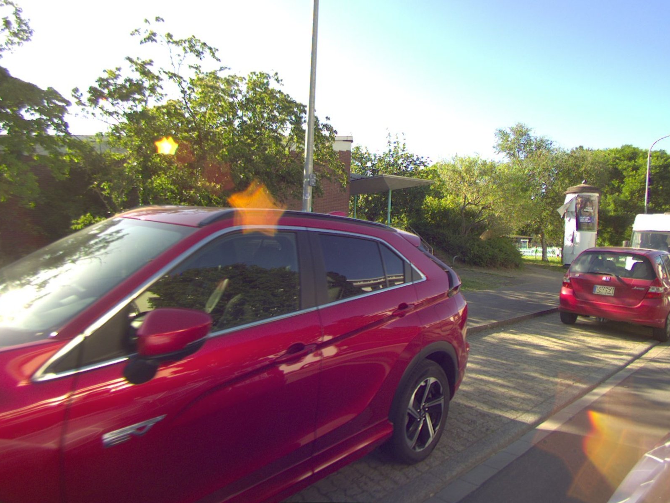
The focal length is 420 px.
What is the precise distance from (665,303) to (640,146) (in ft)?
102

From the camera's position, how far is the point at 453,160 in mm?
18781

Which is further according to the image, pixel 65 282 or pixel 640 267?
pixel 640 267

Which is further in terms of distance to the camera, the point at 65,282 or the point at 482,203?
the point at 482,203

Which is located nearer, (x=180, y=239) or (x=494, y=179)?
(x=180, y=239)

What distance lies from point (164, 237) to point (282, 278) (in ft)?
6.24

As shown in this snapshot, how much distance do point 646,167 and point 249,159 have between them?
94.5ft

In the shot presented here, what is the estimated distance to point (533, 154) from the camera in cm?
2698

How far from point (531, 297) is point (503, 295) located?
2.42 feet

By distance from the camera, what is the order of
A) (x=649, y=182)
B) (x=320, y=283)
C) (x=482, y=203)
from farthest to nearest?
(x=649, y=182) > (x=482, y=203) > (x=320, y=283)

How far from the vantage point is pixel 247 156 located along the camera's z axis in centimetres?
1263

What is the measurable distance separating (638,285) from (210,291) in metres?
7.21

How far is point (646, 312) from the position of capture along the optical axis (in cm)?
699

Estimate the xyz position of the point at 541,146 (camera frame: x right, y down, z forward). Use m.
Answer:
(13.81, -6.76, 28.19)

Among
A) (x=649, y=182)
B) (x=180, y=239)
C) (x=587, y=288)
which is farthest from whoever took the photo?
(x=649, y=182)

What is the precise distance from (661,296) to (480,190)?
11.8 metres

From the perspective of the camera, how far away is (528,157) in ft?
89.4

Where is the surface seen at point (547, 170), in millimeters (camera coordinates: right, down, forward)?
(13158, -4817, 26115)

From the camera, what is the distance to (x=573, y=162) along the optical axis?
2533 centimetres

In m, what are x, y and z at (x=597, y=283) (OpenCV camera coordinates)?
(4.64, 0.53, 7.51)

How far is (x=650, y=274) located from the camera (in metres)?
7.02

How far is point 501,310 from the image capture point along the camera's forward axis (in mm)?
8223

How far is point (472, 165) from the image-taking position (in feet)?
59.4
